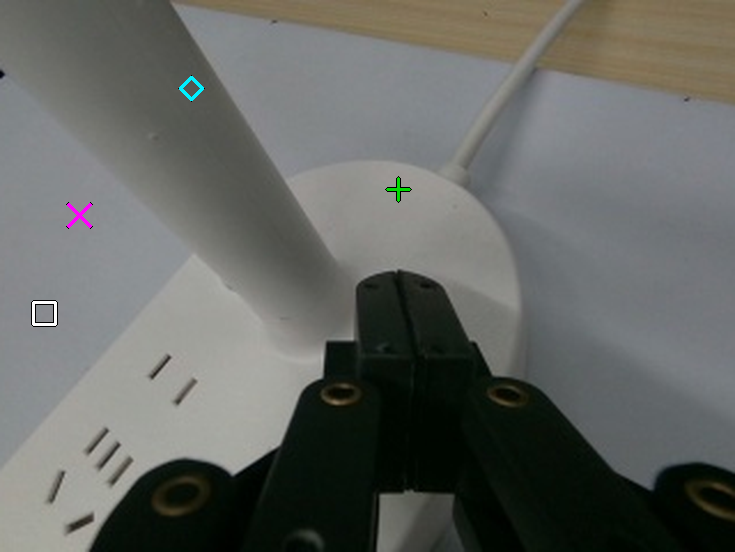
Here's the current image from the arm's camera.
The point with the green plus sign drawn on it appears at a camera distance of fourteen centimetres.
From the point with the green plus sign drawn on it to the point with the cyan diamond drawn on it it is eight centimetres.
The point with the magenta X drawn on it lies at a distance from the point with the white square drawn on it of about five centimetres.
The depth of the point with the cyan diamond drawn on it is seven centimetres.
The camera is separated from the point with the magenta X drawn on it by twenty-three centimetres.
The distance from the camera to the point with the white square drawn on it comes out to twenty-one centimetres.
